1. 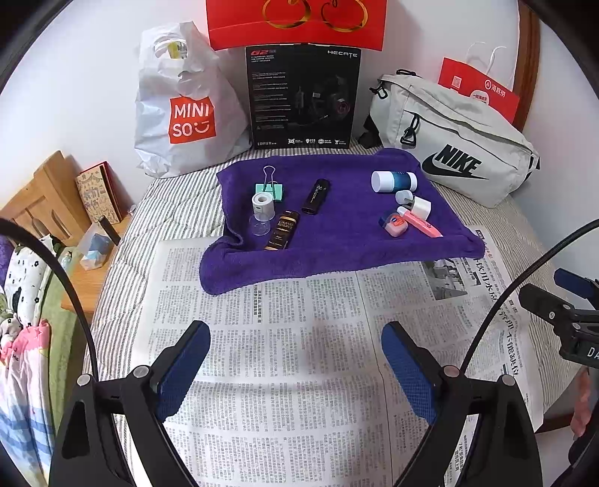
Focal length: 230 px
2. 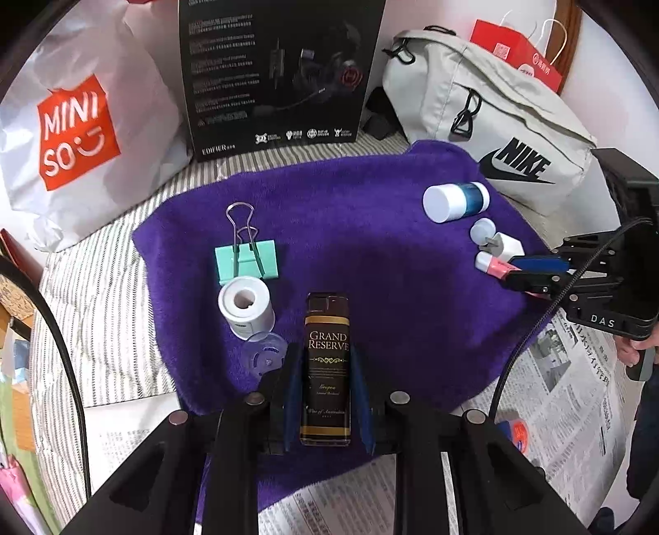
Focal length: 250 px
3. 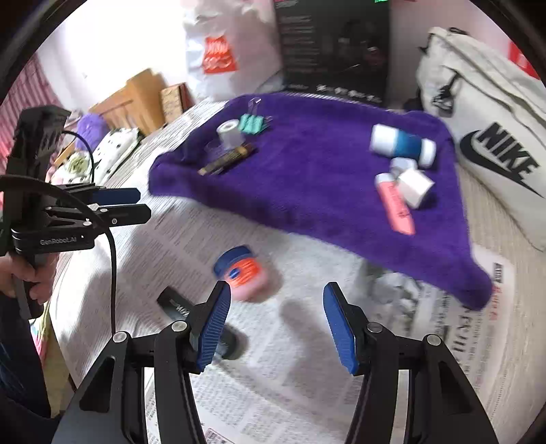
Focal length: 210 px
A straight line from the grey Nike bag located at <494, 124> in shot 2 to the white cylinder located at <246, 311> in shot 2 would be 13 inches long.
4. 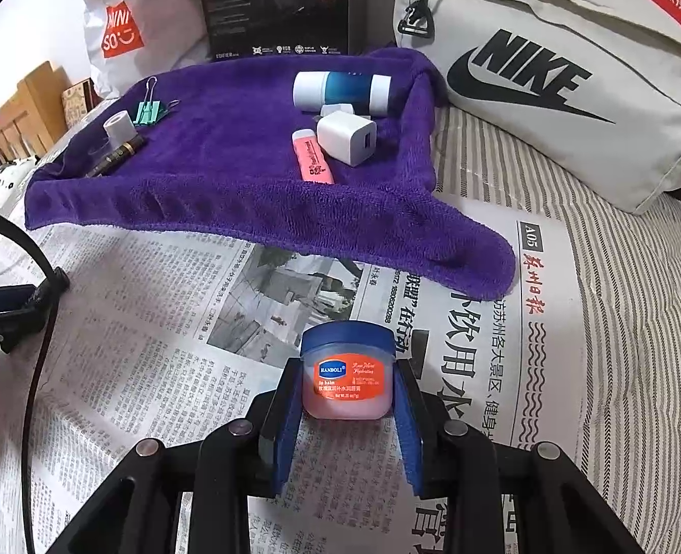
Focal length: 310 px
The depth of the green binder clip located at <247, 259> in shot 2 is 6 inches.
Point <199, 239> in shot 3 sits 8 inches from the camera.
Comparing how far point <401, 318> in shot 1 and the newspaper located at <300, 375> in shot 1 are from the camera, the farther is point <401, 318> in shot 1.
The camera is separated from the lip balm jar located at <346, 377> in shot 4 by 4 inches.
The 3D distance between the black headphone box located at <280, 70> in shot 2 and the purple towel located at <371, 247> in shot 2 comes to 8 inches.
